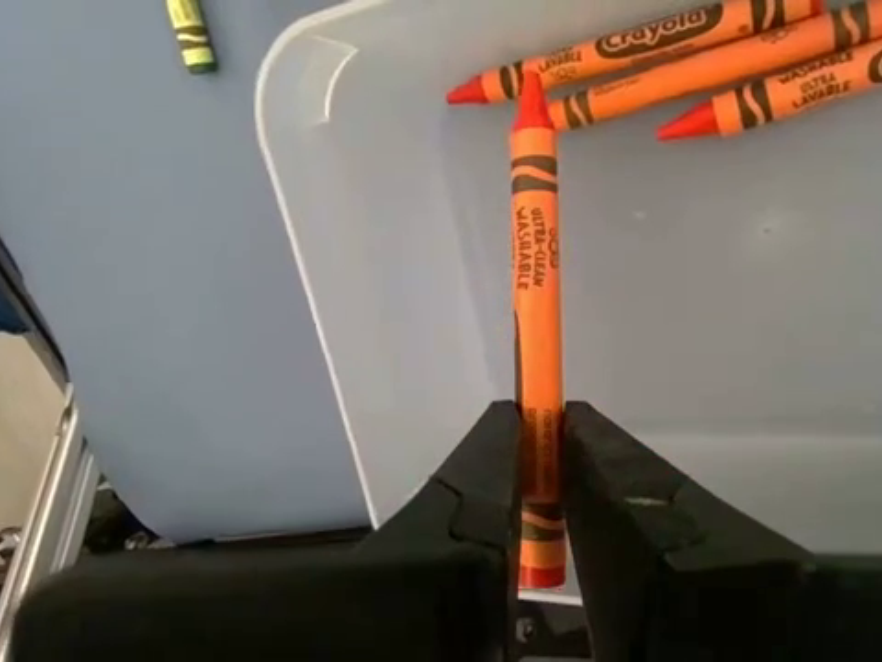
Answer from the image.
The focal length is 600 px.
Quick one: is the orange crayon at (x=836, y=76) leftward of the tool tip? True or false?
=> false
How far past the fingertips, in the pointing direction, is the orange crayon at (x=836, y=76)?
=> Approximately 4.3 cm.
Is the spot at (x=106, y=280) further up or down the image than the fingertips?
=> Up.
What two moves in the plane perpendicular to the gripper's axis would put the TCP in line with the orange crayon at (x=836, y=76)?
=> Right 6.4 cm, then up 6.2 cm.
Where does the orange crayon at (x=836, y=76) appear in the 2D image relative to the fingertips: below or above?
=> Above.
